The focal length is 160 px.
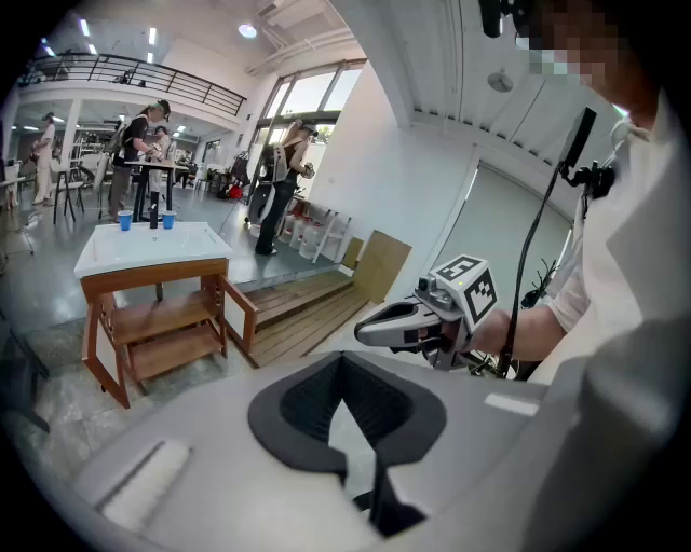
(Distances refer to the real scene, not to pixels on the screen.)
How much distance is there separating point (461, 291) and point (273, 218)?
1869 mm

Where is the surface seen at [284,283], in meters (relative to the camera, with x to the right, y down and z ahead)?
(-0.603, 0.094, 1.637)

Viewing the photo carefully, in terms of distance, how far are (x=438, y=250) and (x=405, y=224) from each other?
1.847ft

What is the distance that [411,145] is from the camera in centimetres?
182.1

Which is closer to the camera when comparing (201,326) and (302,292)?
(201,326)

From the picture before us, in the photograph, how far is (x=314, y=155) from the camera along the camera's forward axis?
2.845 meters

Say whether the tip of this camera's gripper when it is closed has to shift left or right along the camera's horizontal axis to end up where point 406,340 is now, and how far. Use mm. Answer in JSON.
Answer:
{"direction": "right", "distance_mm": 71}

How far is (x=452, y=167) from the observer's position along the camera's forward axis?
1657mm

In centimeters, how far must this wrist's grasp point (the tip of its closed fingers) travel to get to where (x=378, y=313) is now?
11.9

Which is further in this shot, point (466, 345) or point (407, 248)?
point (407, 248)

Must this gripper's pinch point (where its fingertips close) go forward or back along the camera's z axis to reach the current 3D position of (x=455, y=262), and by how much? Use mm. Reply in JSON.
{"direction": "forward", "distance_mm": 93}

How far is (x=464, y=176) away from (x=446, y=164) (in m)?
0.285

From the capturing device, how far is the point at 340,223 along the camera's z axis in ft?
7.194

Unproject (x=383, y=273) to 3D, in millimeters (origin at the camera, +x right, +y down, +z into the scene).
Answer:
(595, -11, 2312)

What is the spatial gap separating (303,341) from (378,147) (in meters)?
2.680

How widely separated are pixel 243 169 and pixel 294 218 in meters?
2.912

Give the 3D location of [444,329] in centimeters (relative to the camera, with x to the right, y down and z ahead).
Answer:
(13.0, 7.1, 18.3)

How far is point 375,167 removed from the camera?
83.21 inches

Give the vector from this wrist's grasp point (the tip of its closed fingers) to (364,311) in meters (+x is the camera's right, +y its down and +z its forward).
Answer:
(0.274, 0.428, 1.961)

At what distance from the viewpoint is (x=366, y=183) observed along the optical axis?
87.16 inches

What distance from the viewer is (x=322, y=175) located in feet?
8.179

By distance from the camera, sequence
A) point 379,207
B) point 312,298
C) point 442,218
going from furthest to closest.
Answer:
point 379,207 > point 442,218 > point 312,298

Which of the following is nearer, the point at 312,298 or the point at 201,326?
the point at 201,326

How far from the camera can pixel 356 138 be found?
213.7cm

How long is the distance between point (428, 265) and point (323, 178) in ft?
7.026

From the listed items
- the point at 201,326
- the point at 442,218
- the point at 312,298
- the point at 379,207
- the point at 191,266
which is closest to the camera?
the point at 191,266

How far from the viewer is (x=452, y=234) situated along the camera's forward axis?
1.853m
